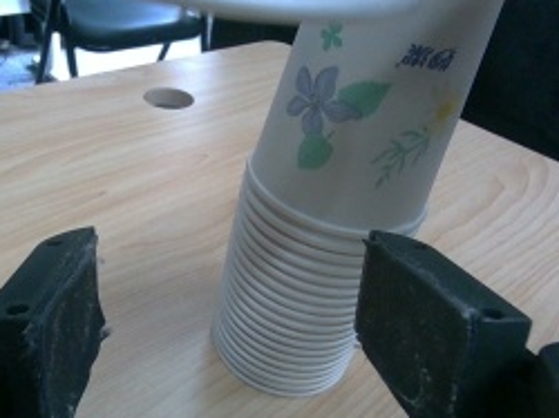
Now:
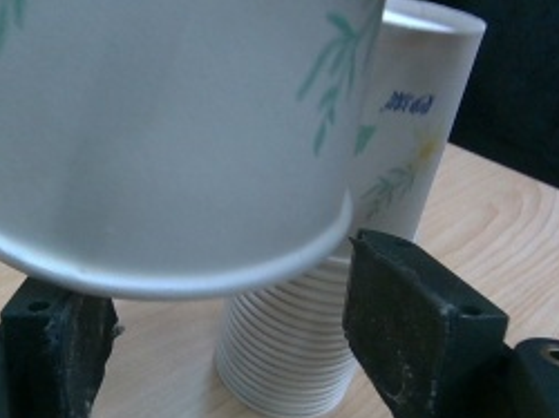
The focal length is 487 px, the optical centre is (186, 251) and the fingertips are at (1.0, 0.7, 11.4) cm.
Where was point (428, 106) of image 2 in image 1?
[448, 61]
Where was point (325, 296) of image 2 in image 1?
[327, 267]
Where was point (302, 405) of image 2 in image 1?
[303, 381]
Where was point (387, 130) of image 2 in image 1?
[403, 88]
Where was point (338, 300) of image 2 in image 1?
[344, 273]
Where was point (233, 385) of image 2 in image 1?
[231, 361]
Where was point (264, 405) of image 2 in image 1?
[263, 381]
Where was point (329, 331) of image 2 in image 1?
[333, 305]
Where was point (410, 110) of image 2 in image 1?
[428, 65]
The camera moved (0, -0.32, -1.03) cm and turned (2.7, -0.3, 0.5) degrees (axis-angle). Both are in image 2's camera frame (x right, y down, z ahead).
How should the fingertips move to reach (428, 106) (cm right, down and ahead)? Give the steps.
Match in image 1: (448, 61)
Lens distortion: small
Without the rotation = (448, 61) rotated by (-2.7, 0.3, -0.5) degrees = (445, 84)
Disparity in y = 84 - 106 = -22 px
Pixels from centre = 84 - 251 = -167 px
Depth = (focal length * move down - pixels from centre * move ahead) / disparity = (487 * (-0.32) - (-167) * (-1.03)) / (-22) = (-155.84 - 172.01) / (-22) = -327.85 / (-22) = 14.9 cm
Right of the camera = (x - centre x) * depth / focal length = (428 - 186) * 14.9 / 487 = 7.4 cm
Down from the camera = (y - centre y) * depth / focal length = (106 - 251) * 14.9 / 487 = -4.4 cm
Offset = (right, down, depth) - fingertips = (7.4, -4.4, 14.9) - (1.0, 0.7, 11.4) = (6.4, -5.1, 3.5) cm
Is that point where the fingertips would close? no
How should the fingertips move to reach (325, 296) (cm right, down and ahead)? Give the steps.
Match in image 1: (327, 267)
Lens distortion: small
Without the rotation = (327, 267) rotated by (-2.7, 0.3, -0.5) degrees = (330, 289)
Disparity in y = 289 - 296 = -7 px, too small to triangulate
Depth ~ 18.9 cm
Right of the camera = (x - centre x) * depth / focal length = (325 - 186) * 18.9 / 487 = 5.4 cm
Down from the camera = (y - centre y) * depth / focal length = (296 - 251) * 18.9 / 487 = 1.7 cm
Offset = (right, down, depth) - fingertips = (5.4, 1.7, 18.9) - (1.0, 0.7, 11.4) = (4.4, 1.0, 7.5) cm
Is that point where the fingertips would close? no
